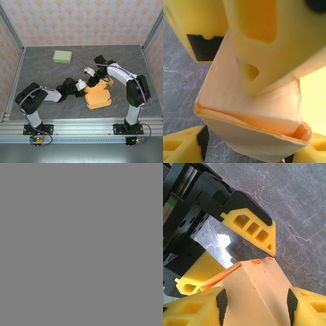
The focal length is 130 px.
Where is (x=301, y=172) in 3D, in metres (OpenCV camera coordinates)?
(0.079, -0.102, 0.177)

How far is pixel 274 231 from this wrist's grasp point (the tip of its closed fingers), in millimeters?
50

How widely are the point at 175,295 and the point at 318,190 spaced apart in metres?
0.202

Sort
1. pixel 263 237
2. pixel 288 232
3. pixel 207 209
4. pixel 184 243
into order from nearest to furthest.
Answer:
pixel 207 209, pixel 263 237, pixel 184 243, pixel 288 232

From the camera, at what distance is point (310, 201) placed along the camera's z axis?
6.64 inches

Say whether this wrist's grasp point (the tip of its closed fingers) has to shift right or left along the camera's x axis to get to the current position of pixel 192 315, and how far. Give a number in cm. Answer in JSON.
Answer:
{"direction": "left", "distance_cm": 3.2}

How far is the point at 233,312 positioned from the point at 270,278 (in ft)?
0.141

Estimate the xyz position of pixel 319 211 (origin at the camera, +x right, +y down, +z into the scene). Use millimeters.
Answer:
(97, -43, 164)

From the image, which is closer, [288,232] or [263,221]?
[263,221]

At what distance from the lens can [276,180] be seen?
0.191 meters

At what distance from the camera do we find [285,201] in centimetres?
18.2

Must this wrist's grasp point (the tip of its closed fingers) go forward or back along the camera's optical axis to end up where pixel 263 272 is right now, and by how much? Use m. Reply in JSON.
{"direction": "forward", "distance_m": 0.018}

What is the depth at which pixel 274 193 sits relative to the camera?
0.622ft

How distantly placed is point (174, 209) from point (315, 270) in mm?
161

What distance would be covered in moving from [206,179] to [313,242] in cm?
14.3

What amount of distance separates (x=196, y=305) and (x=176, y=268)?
0.057m

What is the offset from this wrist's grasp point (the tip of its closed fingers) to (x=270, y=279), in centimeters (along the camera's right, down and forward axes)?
(1.4, -0.3, 2.1)

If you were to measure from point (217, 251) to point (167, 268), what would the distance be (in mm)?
107

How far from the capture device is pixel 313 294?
75mm

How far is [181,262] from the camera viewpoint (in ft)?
0.419

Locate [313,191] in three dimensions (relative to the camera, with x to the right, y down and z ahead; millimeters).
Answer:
(93, -71, 168)

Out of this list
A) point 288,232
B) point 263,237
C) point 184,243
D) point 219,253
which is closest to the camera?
point 263,237

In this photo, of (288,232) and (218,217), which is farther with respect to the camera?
(288,232)

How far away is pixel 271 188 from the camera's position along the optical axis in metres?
0.192

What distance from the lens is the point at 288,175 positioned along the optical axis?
0.604 ft

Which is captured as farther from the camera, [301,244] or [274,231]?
[301,244]

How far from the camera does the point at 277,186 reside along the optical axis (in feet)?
0.620
